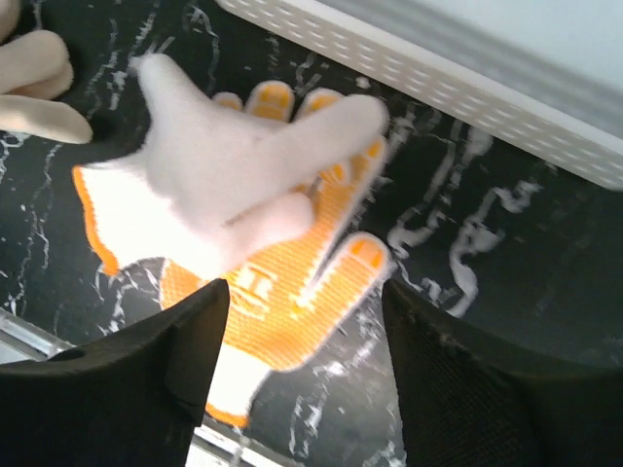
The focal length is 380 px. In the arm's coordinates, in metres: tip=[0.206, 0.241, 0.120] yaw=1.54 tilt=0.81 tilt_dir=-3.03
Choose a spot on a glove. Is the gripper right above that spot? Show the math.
Glove: at (297, 287)
Where the gripper would land: (331, 258)
Gap right in the image ≈ -0.021 m
Gap up in the image ≈ -0.020 m
Image right, in the arm's axes = (cos(yaw), sin(yaw)) = (cos(1.54), sin(1.54)) = (0.031, 1.000)
Image up, in the arm's axes = (-sin(yaw), cos(yaw)) = (-1.000, 0.031)
Move = gap right * image right + gap up * image up = -0.021 * (0.031, 1.000) + (-0.020) * (-1.000, 0.031) = (0.019, -0.022) m
Goal = tip + move = (0.206, 0.241) + (0.019, -0.022) = (0.225, 0.219) m
Distance to move = sqrt(0.019^2 + (-0.022)^2) = 0.029 m
Lined up (within 0.02 m)? 0.029 >= 0.02, so no
